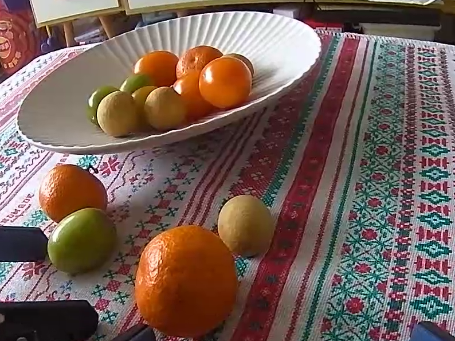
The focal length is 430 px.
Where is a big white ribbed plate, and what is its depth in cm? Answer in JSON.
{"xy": [281, 47], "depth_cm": 27.9}
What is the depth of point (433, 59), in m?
0.33
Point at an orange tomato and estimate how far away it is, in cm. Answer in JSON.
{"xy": [224, 78], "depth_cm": 22.0}
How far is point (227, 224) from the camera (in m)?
0.18
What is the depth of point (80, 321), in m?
0.15
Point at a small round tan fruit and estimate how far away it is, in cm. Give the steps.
Location: (243, 223)
Opposite edges: (227, 202), (266, 251)
Size in the image = √((266 − 227)² + (251 − 202)²) = 63 px
Physical size ≈ 2.7 cm
Distance from the camera = focal length × physical size / size in the image = 430 × 2.7 / 63 = 18.4 cm
